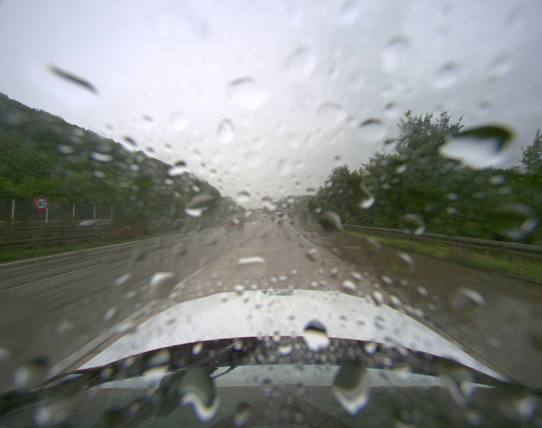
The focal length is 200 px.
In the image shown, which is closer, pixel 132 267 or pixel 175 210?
pixel 132 267

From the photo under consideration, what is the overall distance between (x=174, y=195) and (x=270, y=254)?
77.3m

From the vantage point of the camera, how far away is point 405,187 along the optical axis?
668 inches

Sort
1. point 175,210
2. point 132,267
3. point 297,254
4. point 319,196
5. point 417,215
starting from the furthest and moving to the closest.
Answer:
1. point 175,210
2. point 319,196
3. point 417,215
4. point 297,254
5. point 132,267

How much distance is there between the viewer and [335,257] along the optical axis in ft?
23.8

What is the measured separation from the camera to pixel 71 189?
12.7 m

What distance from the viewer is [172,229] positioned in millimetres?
20817

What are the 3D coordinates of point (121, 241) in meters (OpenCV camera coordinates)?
(-10.31, 1.92, 13.67)

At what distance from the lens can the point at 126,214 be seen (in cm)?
4765

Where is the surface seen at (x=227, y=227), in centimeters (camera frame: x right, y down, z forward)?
(-495, 156, 2126)

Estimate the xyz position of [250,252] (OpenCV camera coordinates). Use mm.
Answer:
(-1030, 1658, 8564)

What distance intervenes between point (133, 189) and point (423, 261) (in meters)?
63.8

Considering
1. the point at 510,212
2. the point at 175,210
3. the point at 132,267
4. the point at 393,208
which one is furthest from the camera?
the point at 175,210

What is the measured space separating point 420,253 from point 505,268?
2.87 m

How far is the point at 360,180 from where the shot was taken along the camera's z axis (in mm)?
31031

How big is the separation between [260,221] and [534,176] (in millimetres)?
46833

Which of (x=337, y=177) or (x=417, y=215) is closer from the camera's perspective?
(x=417, y=215)

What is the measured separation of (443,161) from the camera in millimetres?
13795

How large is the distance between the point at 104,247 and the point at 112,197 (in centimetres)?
4214

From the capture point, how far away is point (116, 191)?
153 ft

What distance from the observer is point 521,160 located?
16.5m

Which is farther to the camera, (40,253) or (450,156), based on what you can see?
(450,156)

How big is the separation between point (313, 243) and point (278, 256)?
4.22 m
